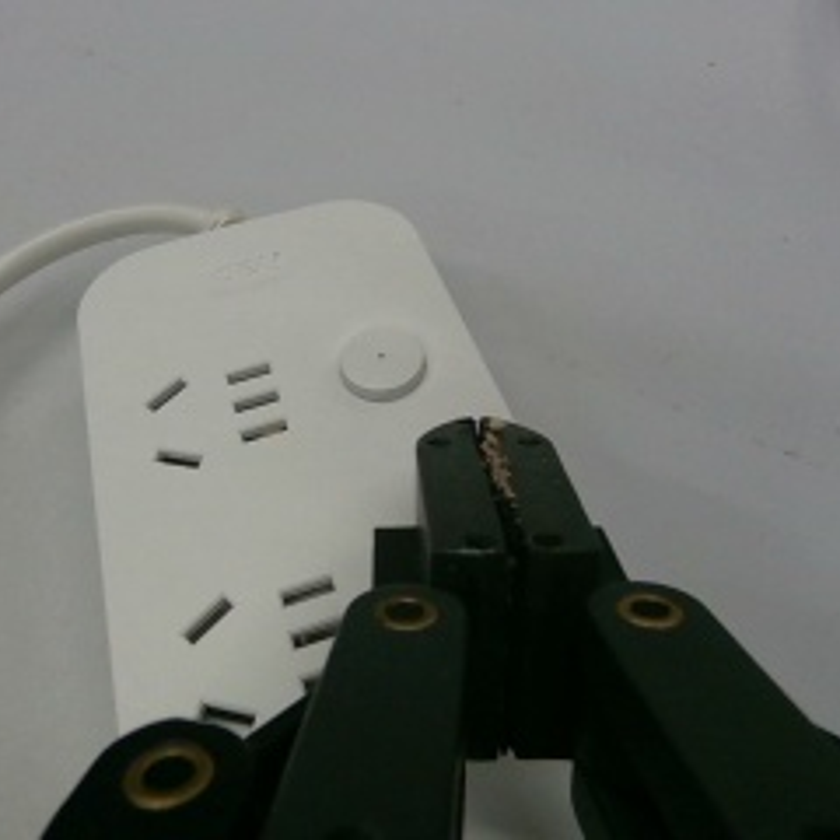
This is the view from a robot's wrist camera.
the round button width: 1.4cm.
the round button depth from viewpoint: 12.8cm.
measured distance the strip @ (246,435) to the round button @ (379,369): 2.5cm.
